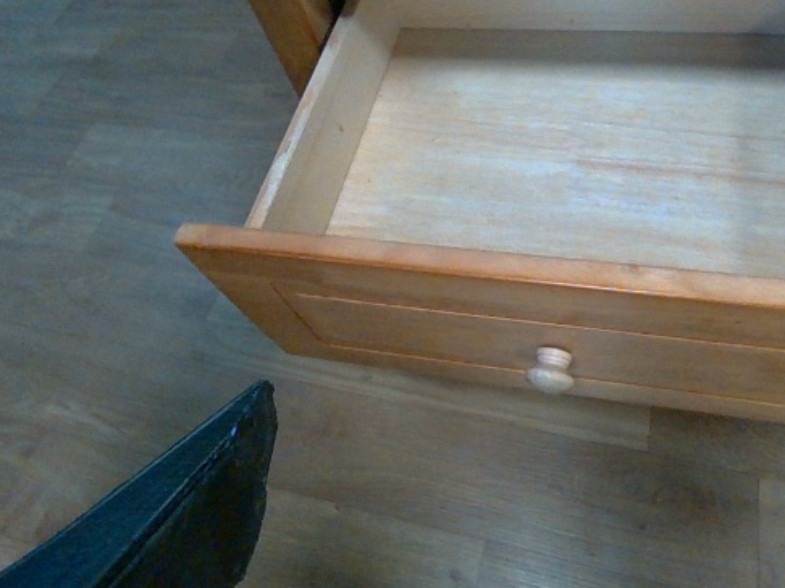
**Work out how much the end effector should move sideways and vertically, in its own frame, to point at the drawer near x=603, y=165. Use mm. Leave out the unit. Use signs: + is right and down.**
75, 91

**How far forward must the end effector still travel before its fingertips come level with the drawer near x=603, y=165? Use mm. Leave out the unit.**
317

